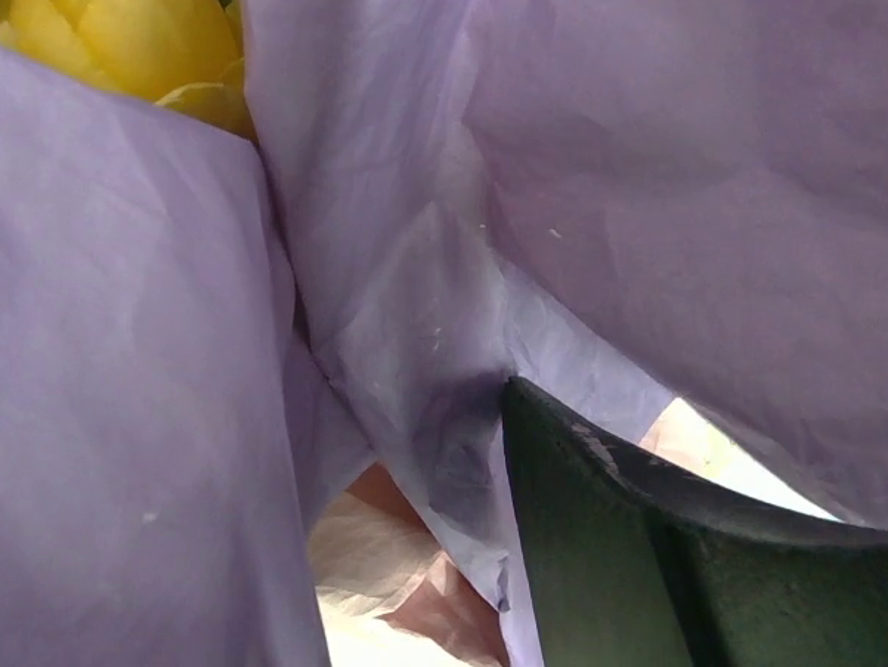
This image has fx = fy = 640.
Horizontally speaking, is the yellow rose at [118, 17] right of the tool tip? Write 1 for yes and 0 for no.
0
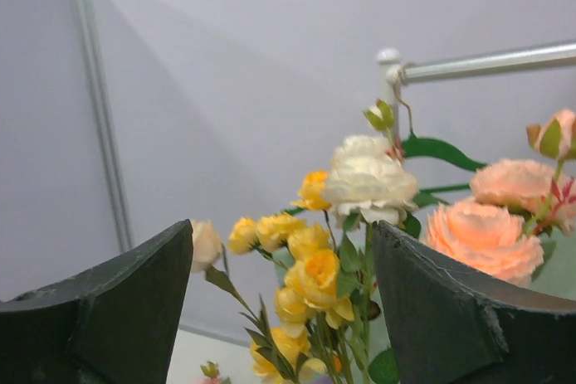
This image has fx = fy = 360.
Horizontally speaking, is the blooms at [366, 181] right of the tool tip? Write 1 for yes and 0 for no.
1
